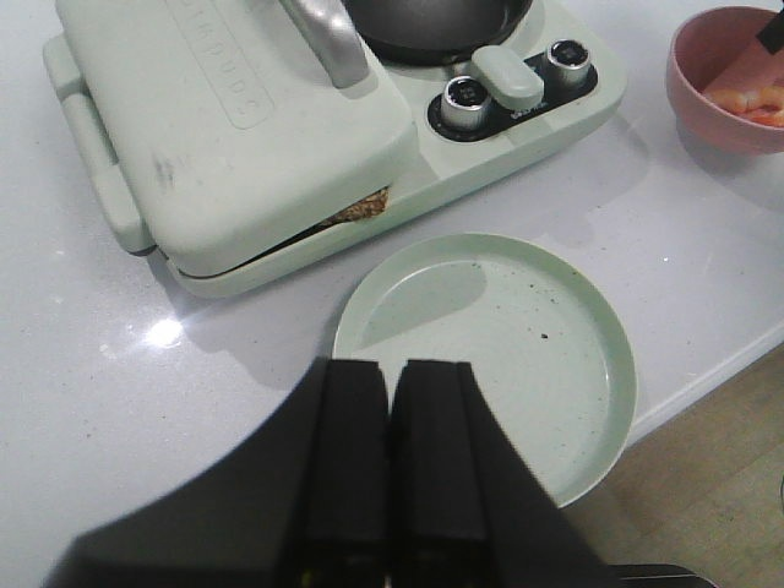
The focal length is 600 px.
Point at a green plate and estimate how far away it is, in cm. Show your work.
Location: (488, 300)
Endpoints: (382, 263), (629, 427)
Size in pixels = sqrt((629 - 382)^2 + (427 - 263)^2) = 296 px
Physical size: about 18.1 cm
Distance = focal length * physical size / size in pixels = 600 * 18.1 / 296 = 36.7 cm
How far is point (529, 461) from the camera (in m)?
0.35
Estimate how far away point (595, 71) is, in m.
0.44
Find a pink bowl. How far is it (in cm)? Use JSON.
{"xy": [708, 39], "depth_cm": 49.0}
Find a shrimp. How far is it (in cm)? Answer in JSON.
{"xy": [761, 107], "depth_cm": 48.9}
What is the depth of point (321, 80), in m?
0.35
